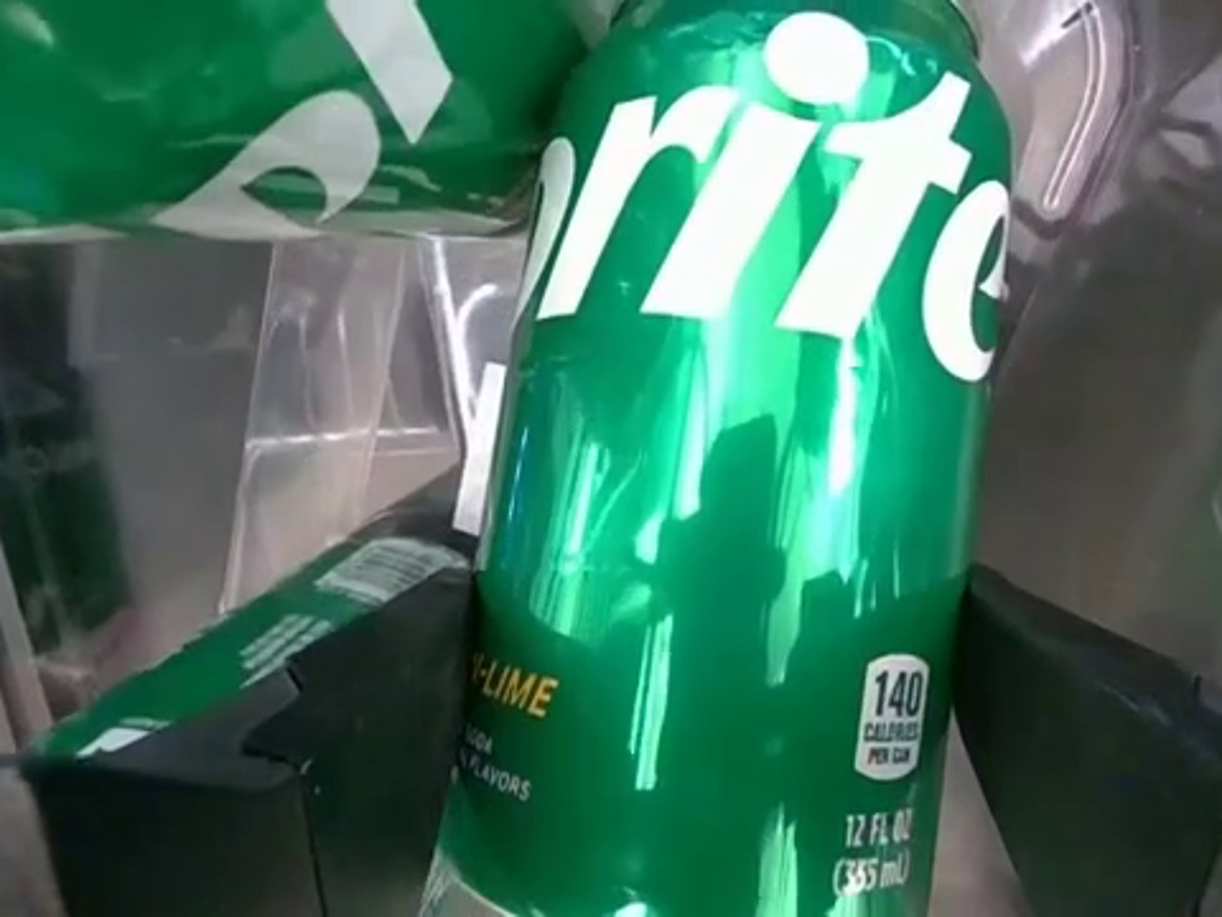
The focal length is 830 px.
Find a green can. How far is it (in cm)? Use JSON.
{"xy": [734, 485], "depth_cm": 7.9}
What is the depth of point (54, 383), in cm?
18.9
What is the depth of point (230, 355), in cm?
17.9
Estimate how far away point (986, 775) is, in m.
0.09
